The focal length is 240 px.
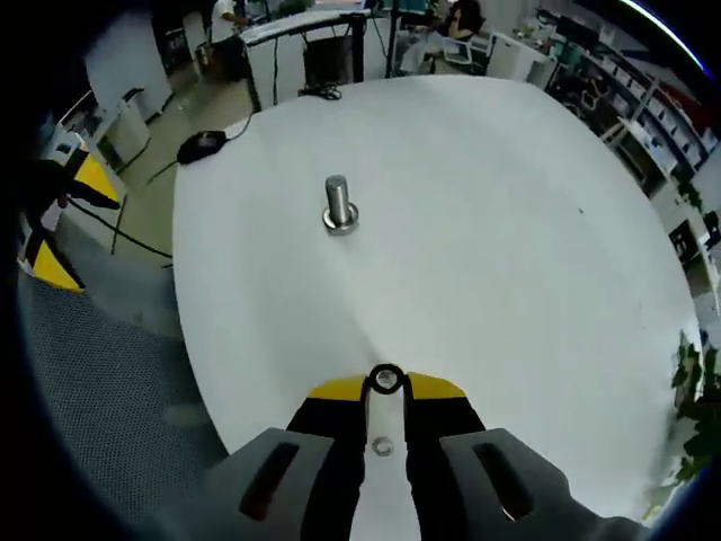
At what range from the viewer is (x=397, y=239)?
0.813 ft

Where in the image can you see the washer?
(386, 379)

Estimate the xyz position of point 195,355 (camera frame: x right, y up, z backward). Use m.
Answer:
(-0.193, -0.092, -0.184)

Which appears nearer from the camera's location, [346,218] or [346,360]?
[346,360]

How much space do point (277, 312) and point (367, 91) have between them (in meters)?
0.453

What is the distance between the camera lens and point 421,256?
241mm

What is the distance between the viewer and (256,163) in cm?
29.3

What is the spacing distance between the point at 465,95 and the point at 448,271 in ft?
1.547

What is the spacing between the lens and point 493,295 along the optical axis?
22.7 centimetres

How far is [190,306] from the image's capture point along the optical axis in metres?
0.205

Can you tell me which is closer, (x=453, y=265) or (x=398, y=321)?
(x=398, y=321)

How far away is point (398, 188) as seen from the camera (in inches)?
10.90

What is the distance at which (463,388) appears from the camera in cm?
18.9

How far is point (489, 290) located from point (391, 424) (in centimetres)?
16.3

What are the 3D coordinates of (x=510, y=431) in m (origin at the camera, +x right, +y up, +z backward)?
(0.132, -0.162, -0.169)

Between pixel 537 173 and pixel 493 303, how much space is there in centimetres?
27.2

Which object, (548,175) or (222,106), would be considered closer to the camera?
(548,175)

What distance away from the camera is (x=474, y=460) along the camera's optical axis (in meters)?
0.045
